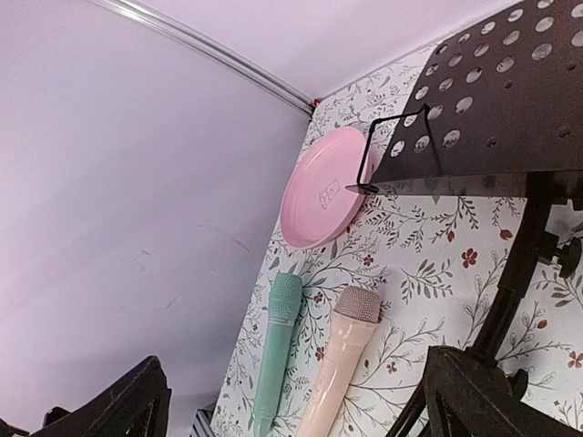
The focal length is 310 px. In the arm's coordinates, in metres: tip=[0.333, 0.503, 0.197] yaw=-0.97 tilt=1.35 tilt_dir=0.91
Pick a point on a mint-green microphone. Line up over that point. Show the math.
Mint-green microphone: at (286, 289)
Spot straight below the gripper: (495, 383)
Error right in the image ≈ -0.211 m
Error up in the image ≈ 0.181 m
Image right, in the arm's axes = (cos(yaw), sin(yaw)) = (cos(-0.97), sin(-0.97)) = (0.565, -0.825)
Image up, in the arm's axes = (-sin(yaw), cos(yaw)) = (0.825, 0.565)
Move = error right × image right + error up × image up = -0.211 × (0.565, -0.825) + 0.181 × (0.825, 0.565) = (0.030, 0.276) m
Target = tip + move = (0.333, 0.503) + (0.030, 0.276) = (0.363, 0.779) m
Distance to move = √(0.030² + 0.276²) = 0.278 m
Lined up before moving (within 0.02 m)? 0.278 ≥ 0.02, so no
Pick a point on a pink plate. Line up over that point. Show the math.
Pink plate: at (319, 208)
Spot straight below the gripper: (495, 383)
Error right in the image ≈ -0.161 m
Error up in the image ≈ 0.303 m
Image right, in the arm's axes = (cos(yaw), sin(yaw)) = (cos(-0.97), sin(-0.97)) = (0.565, -0.825)
Image up, in the arm's axes = (-sin(yaw), cos(yaw)) = (0.825, 0.565)
Move = error right × image right + error up × image up = -0.161 × (0.565, -0.825) + 0.303 × (0.825, 0.565) = (0.159, 0.304) m
Target = tip + move = (0.333, 0.503) + (0.159, 0.304) = (0.492, 0.807) m
Distance to move = √(0.159² + 0.304²) = 0.343 m
Lined up before moving (within 0.02 m)? 0.343 ≥ 0.02, so no
